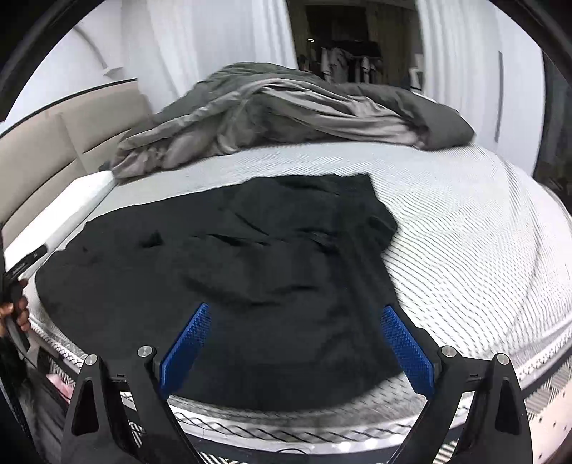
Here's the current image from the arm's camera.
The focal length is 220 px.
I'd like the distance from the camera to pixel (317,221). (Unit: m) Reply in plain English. The depth of pixel (317,221) is 0.307 meters.
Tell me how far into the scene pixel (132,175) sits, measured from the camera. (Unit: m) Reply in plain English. From the lens, pixel (132,175) is about 0.783 meters away.
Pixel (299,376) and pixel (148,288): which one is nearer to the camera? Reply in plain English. Depth-wise, of pixel (299,376) and pixel (148,288), the nearer is pixel (299,376).
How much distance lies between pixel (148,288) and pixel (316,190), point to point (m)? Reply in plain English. The estimated distance from pixel (316,190) to pixel (148,288) is 0.319 meters.
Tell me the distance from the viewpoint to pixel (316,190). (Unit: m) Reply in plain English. Seen from the camera, pixel (316,190) lies at a depth of 0.393 meters.
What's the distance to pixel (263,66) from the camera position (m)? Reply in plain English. Pixel (263,66) appears at a camera distance of 0.723 meters.
